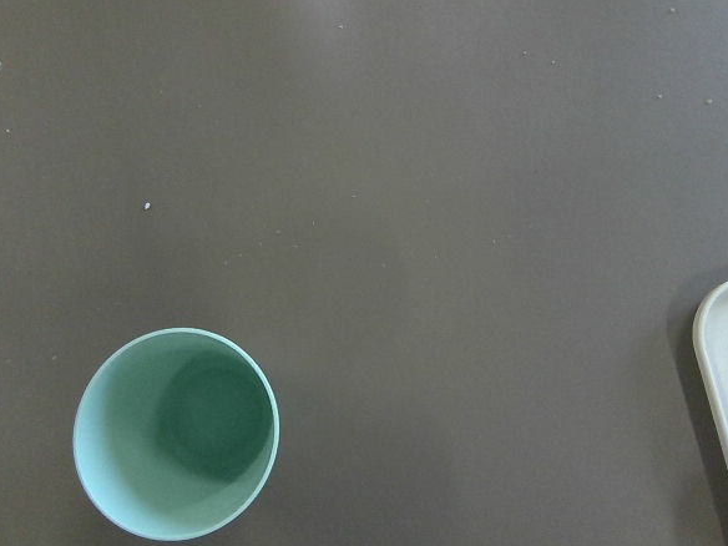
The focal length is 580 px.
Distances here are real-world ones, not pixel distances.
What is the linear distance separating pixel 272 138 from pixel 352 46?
7.3cm

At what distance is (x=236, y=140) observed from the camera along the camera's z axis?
1.057 feet

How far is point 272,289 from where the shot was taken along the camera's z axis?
1.018 feet

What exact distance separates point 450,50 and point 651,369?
21.5 centimetres

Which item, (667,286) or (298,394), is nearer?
(298,394)

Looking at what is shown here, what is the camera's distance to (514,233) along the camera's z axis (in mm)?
325

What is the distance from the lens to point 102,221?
1.016 ft

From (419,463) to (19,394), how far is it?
0.205 m

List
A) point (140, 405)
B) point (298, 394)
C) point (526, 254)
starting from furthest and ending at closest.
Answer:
1. point (526, 254)
2. point (298, 394)
3. point (140, 405)

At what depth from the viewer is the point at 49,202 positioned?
0.309 meters

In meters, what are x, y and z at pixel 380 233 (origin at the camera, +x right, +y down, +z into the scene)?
(0.009, -0.022, 0.319)

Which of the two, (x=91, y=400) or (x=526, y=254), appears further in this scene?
(x=526, y=254)

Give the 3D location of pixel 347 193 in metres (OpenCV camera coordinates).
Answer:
(-0.009, -0.044, 0.322)

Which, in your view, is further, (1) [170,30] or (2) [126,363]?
(1) [170,30]

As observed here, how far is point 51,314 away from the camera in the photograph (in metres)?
0.300

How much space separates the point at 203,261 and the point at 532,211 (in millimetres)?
184

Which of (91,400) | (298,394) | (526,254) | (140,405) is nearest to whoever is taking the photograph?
(91,400)

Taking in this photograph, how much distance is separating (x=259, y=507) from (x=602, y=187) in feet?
0.841

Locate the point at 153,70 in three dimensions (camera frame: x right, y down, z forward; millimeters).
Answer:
(-117, -113, 325)

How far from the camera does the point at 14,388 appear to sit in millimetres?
293

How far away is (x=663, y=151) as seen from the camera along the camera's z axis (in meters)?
0.340

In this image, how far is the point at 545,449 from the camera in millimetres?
306

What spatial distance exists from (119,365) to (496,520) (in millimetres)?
201
